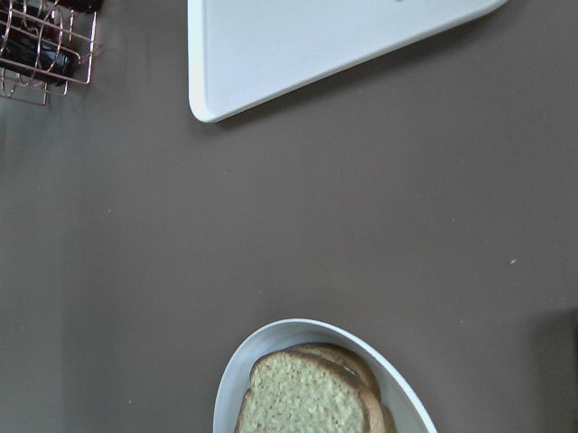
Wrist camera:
Question: Determine whether point <445, 85> is located at a distance greater than 61 cm from the camera. (Y/N)
Answer: N

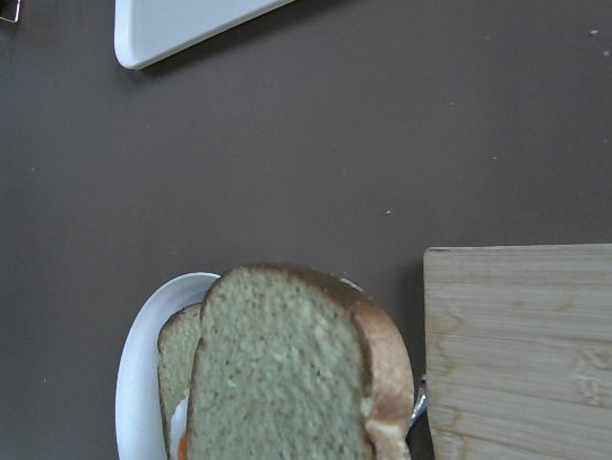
Question: Determine whether point <361, 282> is located at a distance greater than 10 cm from the camera. (Y/N)
Answer: Y

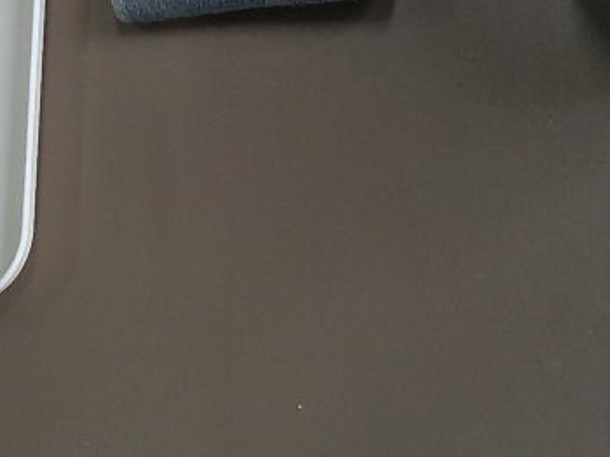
Question: Determine whether point <401, 157> is located at a distance greater than 20 cm from the camera. (Y/N)
Answer: Y

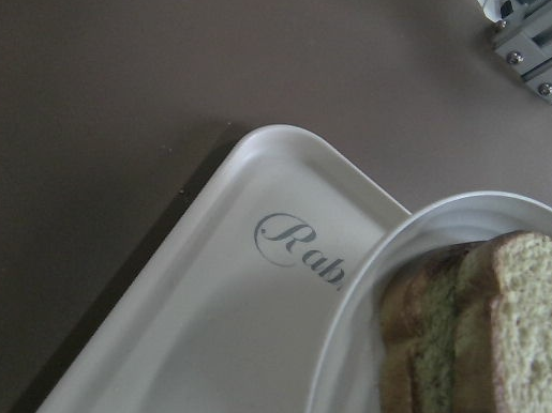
Question: Determine whether point <142, 376> is located at a distance greater than 10 cm from the camera. (Y/N)
Answer: Y

